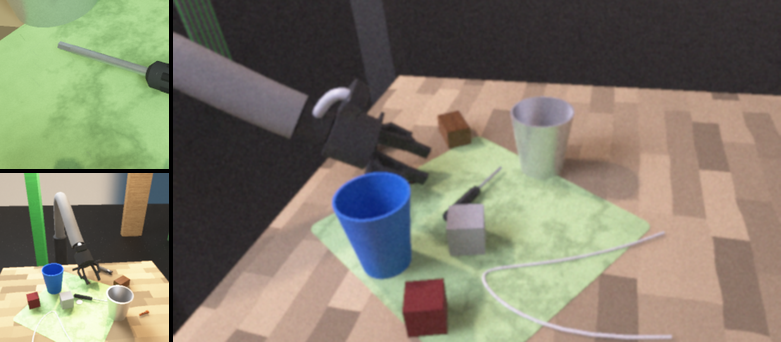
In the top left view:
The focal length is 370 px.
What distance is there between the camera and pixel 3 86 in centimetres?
22.1

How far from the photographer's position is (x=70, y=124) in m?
0.190

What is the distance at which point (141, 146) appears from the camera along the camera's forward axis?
0.172 metres

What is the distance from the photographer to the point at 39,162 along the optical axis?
179mm

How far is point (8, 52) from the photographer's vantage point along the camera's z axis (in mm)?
242

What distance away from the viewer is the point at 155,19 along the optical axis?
0.768 ft

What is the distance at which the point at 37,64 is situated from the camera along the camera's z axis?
0.228 m
